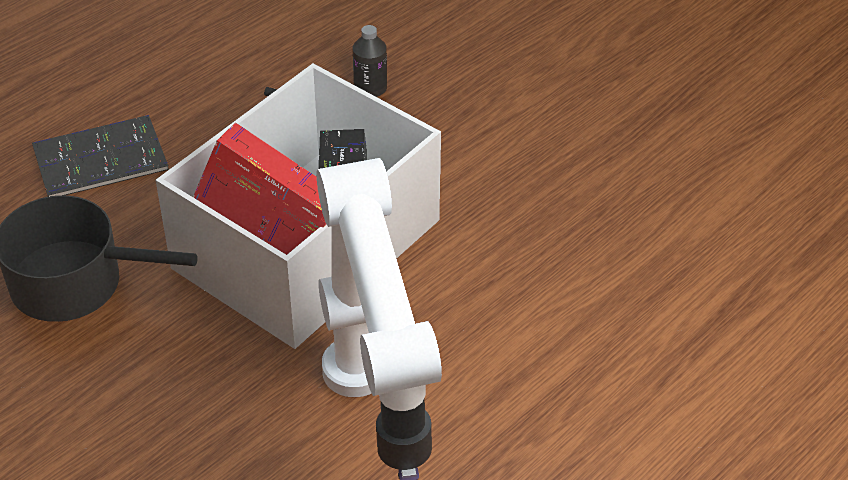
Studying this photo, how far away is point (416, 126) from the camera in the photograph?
8.444 feet

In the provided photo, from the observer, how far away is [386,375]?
1907 mm

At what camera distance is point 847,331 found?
2529 mm

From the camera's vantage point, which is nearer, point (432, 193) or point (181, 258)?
point (181, 258)

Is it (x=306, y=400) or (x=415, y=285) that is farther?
(x=415, y=285)

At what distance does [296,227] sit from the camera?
2.412 meters

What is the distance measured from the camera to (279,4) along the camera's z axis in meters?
3.167

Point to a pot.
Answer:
(65, 249)

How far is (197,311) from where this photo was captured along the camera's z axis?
100.41 inches

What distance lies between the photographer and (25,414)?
2.392m

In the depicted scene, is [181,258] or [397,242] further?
[397,242]

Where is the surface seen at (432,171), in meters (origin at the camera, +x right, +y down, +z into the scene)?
(0.015, -0.122, 2.597)

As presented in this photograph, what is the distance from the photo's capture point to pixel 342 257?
2.177 metres

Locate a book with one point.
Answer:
(99, 156)

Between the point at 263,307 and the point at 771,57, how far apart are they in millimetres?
1256

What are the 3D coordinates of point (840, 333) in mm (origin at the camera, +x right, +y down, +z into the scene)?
(722, 162, 2525)

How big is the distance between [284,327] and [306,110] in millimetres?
463

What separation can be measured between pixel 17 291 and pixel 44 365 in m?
0.140

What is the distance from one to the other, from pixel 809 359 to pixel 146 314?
1146 millimetres
